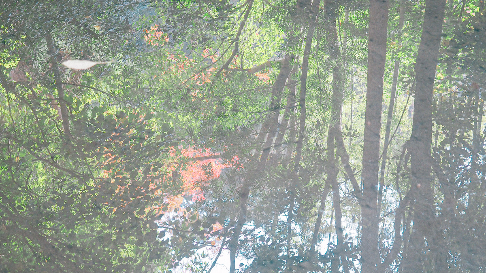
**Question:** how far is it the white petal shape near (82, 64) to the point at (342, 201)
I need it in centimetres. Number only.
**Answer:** 36.3

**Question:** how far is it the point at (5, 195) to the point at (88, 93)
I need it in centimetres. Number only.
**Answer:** 16.7

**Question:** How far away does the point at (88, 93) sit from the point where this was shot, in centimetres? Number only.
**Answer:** 56.4

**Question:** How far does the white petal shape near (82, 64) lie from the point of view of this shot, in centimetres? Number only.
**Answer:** 57.0

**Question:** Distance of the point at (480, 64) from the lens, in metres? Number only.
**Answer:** 0.506

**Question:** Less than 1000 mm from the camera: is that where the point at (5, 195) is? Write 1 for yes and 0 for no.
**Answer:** 1

